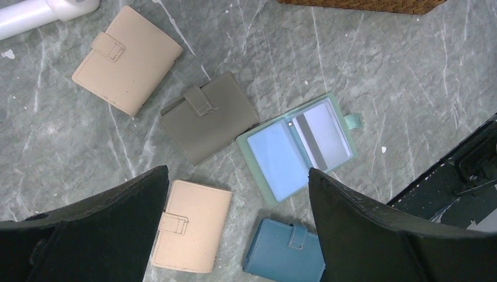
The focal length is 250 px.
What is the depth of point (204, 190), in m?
0.31
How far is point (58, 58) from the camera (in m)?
0.29
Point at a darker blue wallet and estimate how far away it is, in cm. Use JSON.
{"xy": [283, 258], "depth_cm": 33.1}
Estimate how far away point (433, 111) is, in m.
0.41
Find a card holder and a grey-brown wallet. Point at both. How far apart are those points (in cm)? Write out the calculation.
Card holder: pixel (299, 142), depth ≈ 34.7 cm
Grey-brown wallet: pixel (211, 116), depth ≈ 31.0 cm
Offset across the image ≈ 11.9 cm
Depth offset = 34.7 - 31.0 = 3.7 cm
Straight-line distance = √(offset across the image² + depth offset²) = √(11.9² + 3.7²) = 12.5 cm
